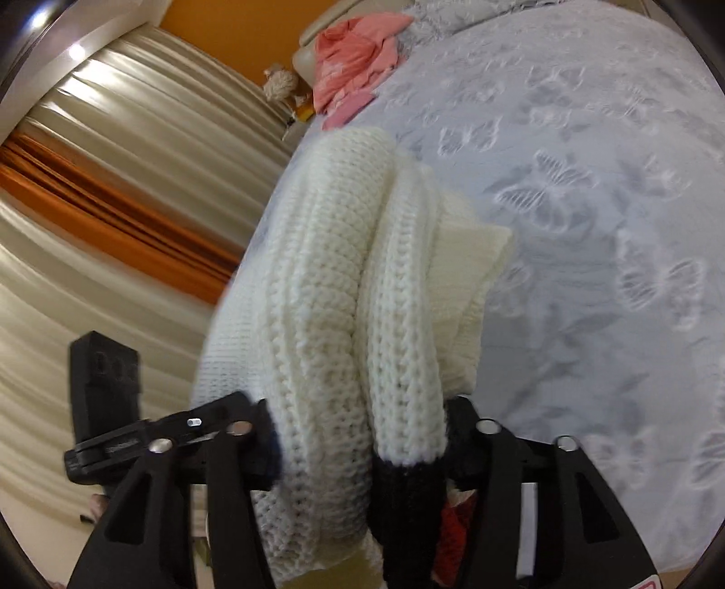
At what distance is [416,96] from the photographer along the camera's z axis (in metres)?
0.621

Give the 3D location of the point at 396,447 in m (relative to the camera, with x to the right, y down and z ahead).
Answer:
(0.010, 0.042, 0.075)

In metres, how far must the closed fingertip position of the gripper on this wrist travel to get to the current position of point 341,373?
0.051

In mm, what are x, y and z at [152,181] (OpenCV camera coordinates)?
(-1186, -688, 1130)

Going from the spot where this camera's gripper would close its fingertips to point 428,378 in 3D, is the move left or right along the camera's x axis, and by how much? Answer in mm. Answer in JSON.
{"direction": "right", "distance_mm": 18}

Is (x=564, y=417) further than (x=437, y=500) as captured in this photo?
Yes

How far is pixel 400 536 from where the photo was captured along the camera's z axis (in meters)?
0.065

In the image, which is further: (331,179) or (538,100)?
(538,100)

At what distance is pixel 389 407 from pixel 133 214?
159.3cm

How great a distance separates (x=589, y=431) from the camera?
15.2 cm

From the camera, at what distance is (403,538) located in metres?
0.065

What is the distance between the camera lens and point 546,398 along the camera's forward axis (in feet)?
0.629

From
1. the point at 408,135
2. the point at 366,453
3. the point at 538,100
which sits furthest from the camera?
the point at 408,135

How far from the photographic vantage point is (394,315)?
0.085 meters

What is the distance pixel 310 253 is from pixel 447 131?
1.680ft

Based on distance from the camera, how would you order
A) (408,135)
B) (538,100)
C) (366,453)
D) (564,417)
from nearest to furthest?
(366,453), (564,417), (538,100), (408,135)

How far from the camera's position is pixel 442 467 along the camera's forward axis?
0.236 feet

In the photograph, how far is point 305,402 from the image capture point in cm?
7.5

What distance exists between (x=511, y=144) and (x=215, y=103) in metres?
2.121

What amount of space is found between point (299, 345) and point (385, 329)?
0.026m

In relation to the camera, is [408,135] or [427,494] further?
[408,135]

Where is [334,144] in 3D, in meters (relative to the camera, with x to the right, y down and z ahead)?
(-0.012, -0.064, 0.100)

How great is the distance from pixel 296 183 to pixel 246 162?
77.34 inches

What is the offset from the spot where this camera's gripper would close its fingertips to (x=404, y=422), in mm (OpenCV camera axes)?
(11, -2, -53)

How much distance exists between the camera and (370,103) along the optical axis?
0.840 metres

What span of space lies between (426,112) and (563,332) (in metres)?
0.583

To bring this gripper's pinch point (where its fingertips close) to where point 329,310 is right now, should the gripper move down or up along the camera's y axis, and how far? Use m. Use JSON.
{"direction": "up", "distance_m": 0.035}
